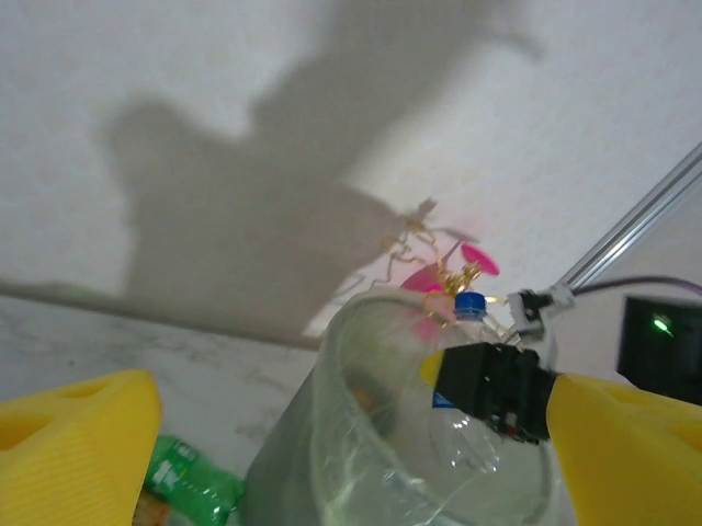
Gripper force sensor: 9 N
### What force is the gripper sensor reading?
The gripper force sensor reads 9 N.

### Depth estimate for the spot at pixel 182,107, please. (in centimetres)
48.3

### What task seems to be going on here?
A plastic bottle seems to be being put into a bin.

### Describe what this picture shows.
Yellow gripper fingers frame a lined bin with a clear plastic bottle at its opening, with a green bottle on the floor beside it and a large shadow on the pale wall behind.

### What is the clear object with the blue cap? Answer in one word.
Bottle

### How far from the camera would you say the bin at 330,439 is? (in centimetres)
34.9

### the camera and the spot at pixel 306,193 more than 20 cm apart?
yes

